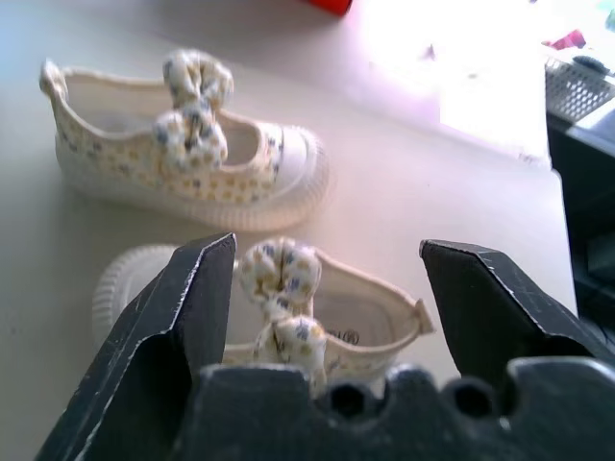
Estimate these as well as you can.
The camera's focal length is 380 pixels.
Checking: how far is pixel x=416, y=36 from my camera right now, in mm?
436 mm
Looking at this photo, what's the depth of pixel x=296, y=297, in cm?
16.0 cm
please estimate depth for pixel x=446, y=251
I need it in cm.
8.9 cm
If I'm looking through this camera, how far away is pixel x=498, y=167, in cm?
36.5 cm
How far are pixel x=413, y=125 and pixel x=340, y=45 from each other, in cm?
11.7 cm
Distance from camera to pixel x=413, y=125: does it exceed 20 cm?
Yes
